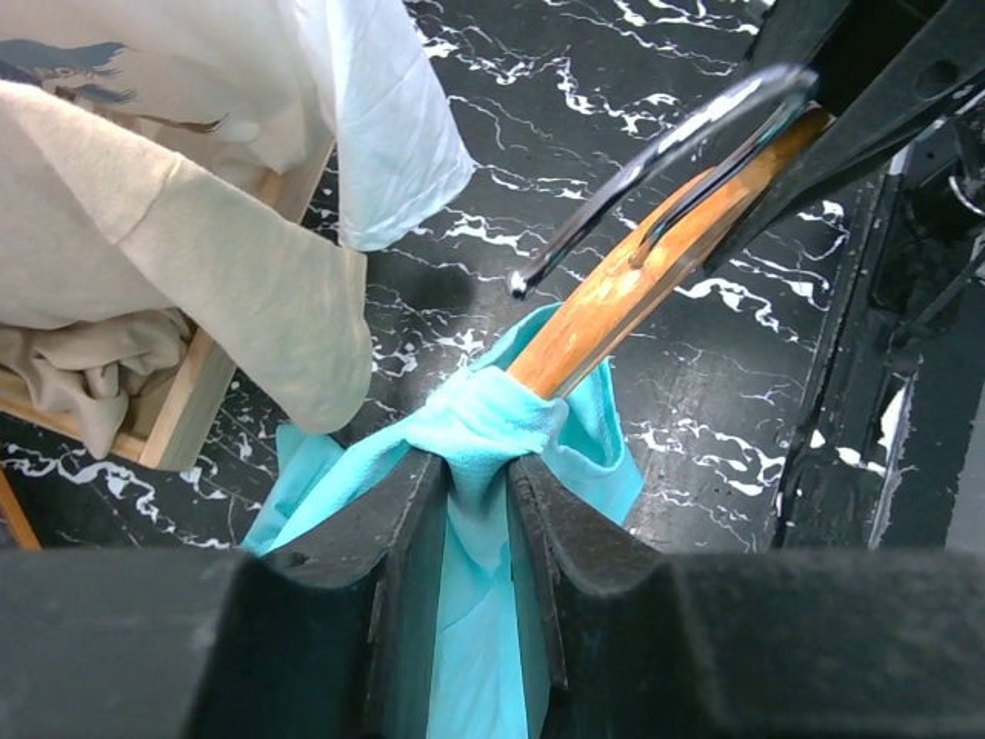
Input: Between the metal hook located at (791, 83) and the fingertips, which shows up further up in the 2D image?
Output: the metal hook located at (791, 83)
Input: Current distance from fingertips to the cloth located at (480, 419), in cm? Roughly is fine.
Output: 2
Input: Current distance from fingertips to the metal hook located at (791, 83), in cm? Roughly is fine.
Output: 14
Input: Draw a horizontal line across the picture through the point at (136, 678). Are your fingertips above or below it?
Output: above
